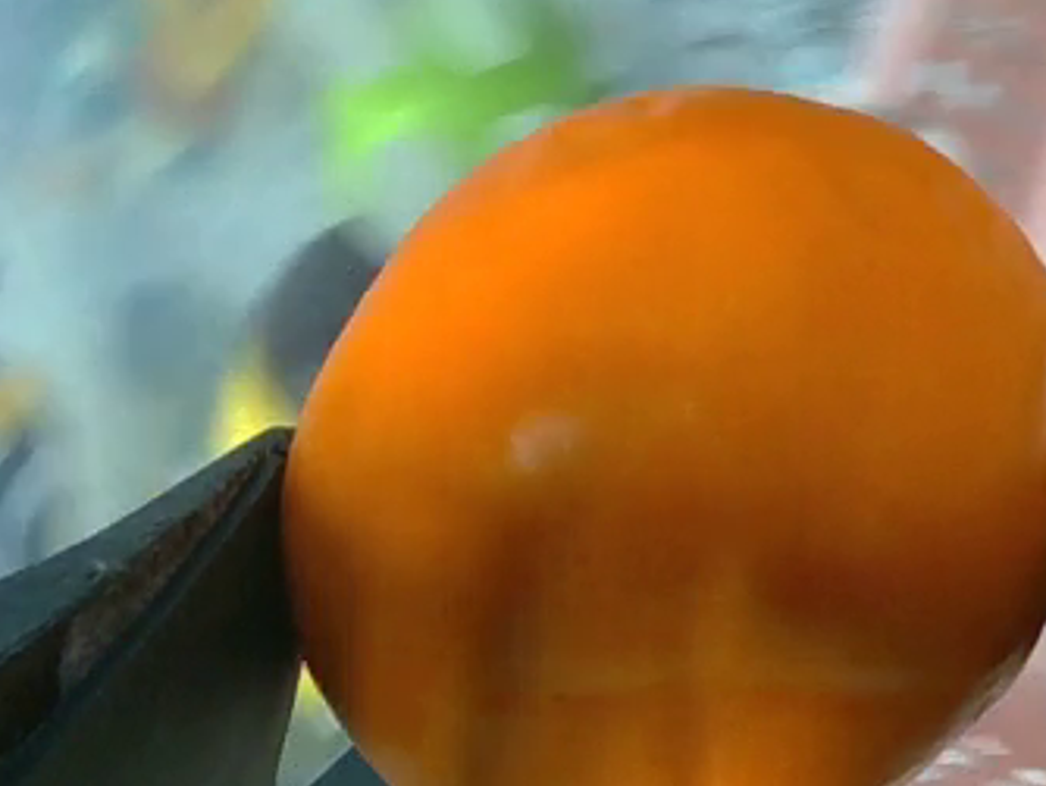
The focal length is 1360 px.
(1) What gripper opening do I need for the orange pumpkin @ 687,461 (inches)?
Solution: 2.8 in
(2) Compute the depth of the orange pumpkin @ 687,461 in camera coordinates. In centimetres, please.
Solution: 10.3 cm
